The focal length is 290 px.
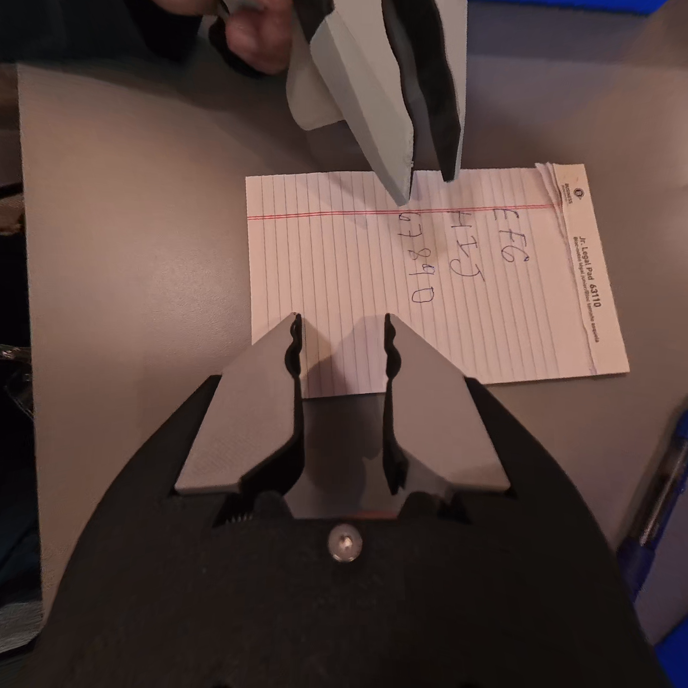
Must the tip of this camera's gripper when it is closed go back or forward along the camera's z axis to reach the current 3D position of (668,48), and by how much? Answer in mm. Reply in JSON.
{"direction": "forward", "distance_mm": 47}

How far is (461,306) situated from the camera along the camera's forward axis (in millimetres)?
162

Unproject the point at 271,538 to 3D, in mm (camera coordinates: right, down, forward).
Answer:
(-13, 34, 50)

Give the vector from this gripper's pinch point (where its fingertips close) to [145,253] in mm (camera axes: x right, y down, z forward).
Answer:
(-108, -35, 6)

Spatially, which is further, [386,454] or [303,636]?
[386,454]

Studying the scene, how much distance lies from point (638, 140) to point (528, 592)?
274mm

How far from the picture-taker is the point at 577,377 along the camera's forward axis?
0.16m

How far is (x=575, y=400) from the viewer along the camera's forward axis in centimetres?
15.8

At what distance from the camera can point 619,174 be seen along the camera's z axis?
18.2 cm

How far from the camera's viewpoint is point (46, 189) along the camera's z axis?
16.1 centimetres

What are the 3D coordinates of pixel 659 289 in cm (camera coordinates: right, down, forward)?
(18.7, -3.2, 17.1)

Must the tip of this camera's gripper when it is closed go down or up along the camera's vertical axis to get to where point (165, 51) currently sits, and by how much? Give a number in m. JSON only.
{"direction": "up", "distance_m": 0.164}

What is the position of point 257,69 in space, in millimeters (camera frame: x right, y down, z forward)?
(-49, -156, 164)

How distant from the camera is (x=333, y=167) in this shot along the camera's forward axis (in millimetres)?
172

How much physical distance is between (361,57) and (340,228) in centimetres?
7.5

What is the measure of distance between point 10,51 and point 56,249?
0.424 feet

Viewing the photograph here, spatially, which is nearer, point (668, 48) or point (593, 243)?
point (593, 243)

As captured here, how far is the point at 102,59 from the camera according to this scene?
17.7 centimetres

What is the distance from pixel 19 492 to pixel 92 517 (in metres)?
0.29

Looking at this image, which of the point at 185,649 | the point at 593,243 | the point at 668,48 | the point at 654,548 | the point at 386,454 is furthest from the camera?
the point at 668,48

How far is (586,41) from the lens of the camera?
0.645 feet

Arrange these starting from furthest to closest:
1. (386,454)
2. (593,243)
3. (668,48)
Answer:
(668,48) > (593,243) > (386,454)

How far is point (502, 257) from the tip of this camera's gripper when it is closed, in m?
0.10

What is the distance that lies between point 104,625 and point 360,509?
0.12 m

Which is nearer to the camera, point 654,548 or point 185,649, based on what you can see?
point 185,649

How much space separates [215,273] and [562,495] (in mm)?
168

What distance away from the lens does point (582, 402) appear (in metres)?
0.16
